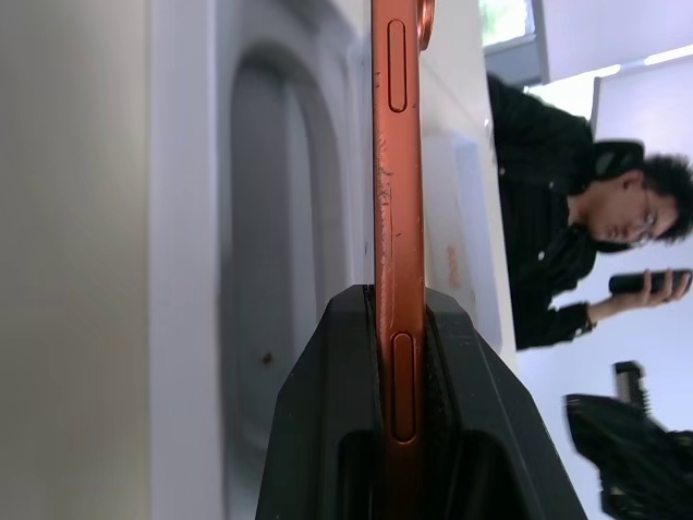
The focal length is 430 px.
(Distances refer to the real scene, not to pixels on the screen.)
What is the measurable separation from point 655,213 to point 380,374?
1151 millimetres

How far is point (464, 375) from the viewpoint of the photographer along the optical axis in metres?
0.06

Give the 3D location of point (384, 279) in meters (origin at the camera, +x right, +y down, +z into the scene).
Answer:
(0.006, 0.003, 0.072)

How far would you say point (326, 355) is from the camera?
66 mm

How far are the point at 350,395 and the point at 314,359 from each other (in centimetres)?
1.0

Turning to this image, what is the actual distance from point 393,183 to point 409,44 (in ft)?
0.08

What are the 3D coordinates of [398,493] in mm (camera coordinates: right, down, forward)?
(8, 37, 68)

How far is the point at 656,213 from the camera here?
3.192 ft

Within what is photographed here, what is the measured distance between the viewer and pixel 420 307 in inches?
2.79

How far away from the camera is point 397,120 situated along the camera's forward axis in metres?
0.07

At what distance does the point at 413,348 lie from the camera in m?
0.07

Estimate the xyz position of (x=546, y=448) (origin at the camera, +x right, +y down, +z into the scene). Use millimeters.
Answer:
(27, 26, 57)

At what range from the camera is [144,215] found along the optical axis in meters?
0.10

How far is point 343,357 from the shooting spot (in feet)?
0.22

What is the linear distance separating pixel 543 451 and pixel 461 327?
22 millimetres

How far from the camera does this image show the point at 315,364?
0.07 meters
